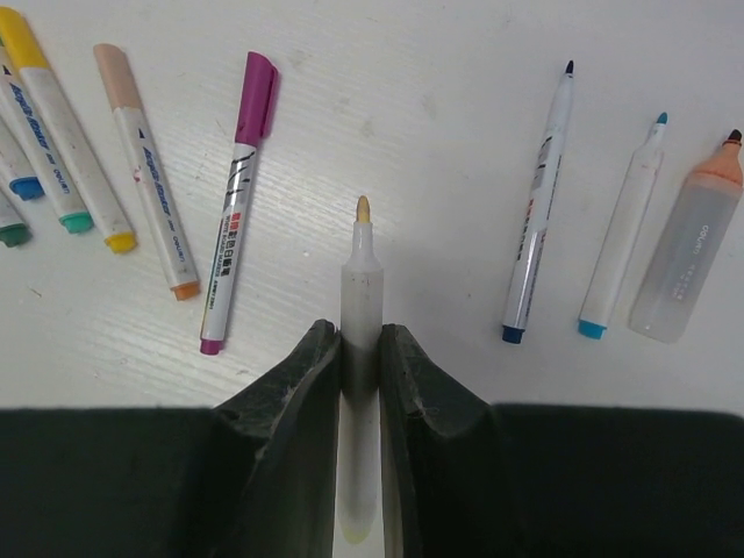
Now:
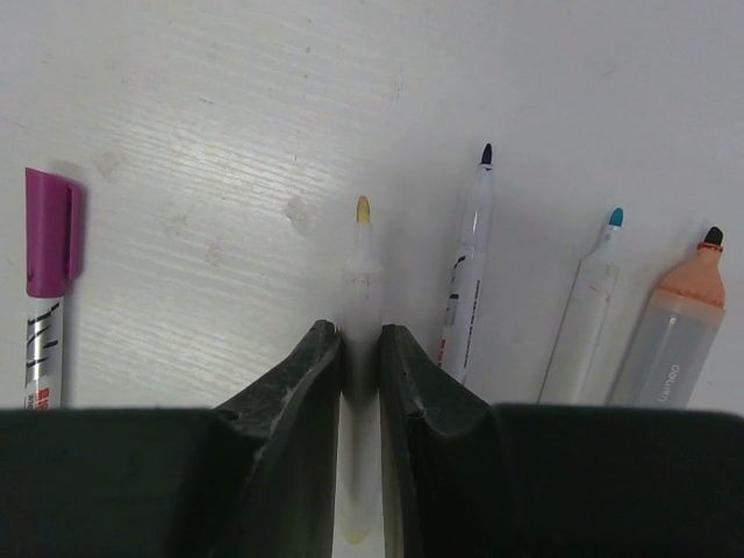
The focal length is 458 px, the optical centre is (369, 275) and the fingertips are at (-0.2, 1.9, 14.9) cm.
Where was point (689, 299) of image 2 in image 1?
[717, 177]
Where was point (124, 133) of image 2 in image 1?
[312, 39]
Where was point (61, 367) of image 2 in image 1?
[247, 201]
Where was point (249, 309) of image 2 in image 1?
[388, 171]
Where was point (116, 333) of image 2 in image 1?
[288, 181]
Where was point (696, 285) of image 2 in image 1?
[722, 168]
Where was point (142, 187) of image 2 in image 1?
[319, 77]
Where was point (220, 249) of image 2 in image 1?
[371, 124]
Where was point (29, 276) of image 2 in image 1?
[240, 127]
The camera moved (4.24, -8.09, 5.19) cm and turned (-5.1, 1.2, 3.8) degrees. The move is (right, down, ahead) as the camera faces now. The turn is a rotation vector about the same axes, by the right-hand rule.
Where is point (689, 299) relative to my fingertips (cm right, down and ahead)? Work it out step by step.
In image 1: (717, 177)
Lens distortion: small
Without the rotation = (717, 177) rotated by (5.1, -1.2, -3.8) degrees = (702, 112)
Shift in y = 112 − 299 = -187 px
Pixels from centre = 112 − 275 = -163 px
Depth = (focal length × move down − pixels from centre × move ahead) ÷ shift = (458 × (-8.09) − (-163) × 5.19) ÷ (-187) = (-3705.22 − (-845.97)) ÷ (-187) = -2859.25 ÷ (-187) = 15.3 cm
Right of the camera ≈ 10.9 cm
Down from the camera ≈ 0.8 cm
Offset = (right, down, depth) − fingertips = (10.9, 0.8, 15.3) − (-0.2, 1.9, 14.9) = (11.1, -1.1, 0.4) cm
If I closed now, would that point be between the fingertips? no
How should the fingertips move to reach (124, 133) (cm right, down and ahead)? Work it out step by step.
In image 1: (312, 39)
Lens distortion: small
Without the rotation = (312, 39) rotated by (5.1, -1.2, -3.8) degrees = (281, -11)
Shift in x = 281 − 124 = 157 px
Pixels from centre = 281 − 369 = -88 px
Depth = (focal length × move right − pixels from centre × move ahead) ÷ shift = (458 × 4.24 − (-88) × 5.19) ÷ 157 = (1941.92 − (-456.72)) ÷ 157 = 2398.64 ÷ 157 = 15.3 cm
Right of the camera = (x − centre x) × depth ÷ focal length = (124 − 369) × 15.3 ÷ 458 = -8.2 cm
Down from the camera = (y − centre y) × depth ÷ focal length = (133 − 275) × 15.3 ÷ 458 = -4.7 cm
Offset = (right, down, depth) − fingertips = (-8.2, -4.7, 15.3) − (-0.2, 1.9, 14.9) = (-8.0, -6.6, 0.4) cm
If I closed now, would that point be between the fingertips? no
